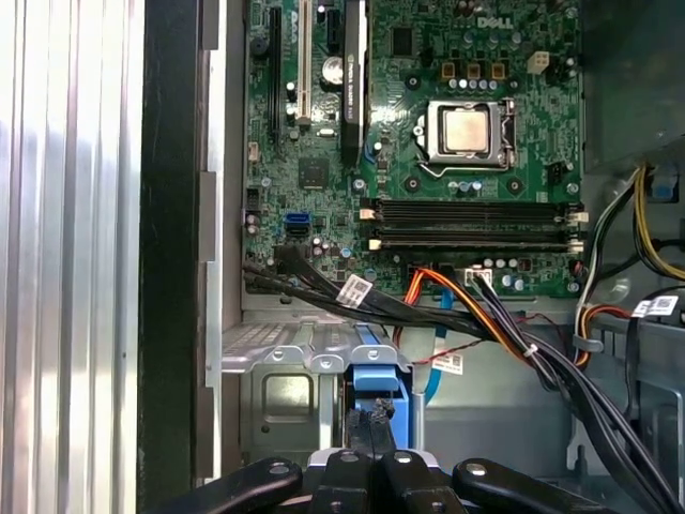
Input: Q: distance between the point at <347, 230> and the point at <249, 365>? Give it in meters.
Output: 0.158 m.
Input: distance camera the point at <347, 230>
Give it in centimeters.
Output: 30.2 cm.
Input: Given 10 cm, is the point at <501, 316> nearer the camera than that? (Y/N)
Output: N.
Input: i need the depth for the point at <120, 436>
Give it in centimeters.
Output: 31.3 cm.
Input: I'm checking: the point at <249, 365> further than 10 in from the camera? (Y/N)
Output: N.
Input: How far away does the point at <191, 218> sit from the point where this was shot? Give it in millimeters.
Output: 144 mm.
